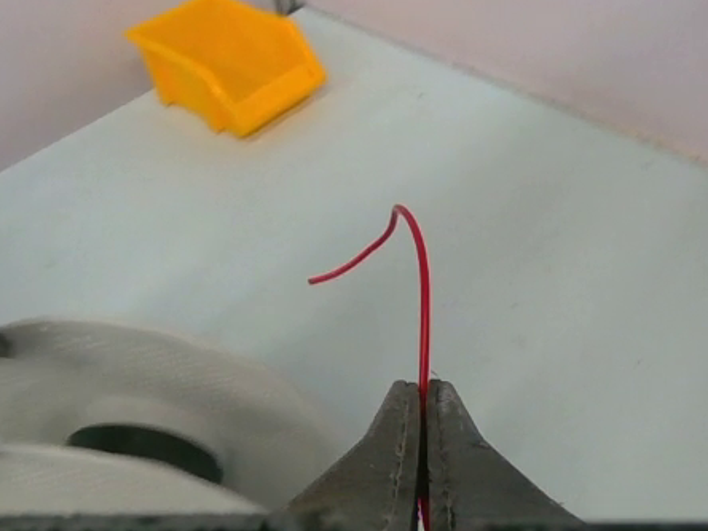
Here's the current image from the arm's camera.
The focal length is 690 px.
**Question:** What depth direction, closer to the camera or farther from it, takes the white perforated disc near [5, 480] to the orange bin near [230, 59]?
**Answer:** Farther.

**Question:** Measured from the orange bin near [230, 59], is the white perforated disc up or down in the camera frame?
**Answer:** Down.

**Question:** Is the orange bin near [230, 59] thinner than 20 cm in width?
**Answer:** Yes.

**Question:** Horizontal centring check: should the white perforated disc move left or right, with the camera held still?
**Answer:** Right.

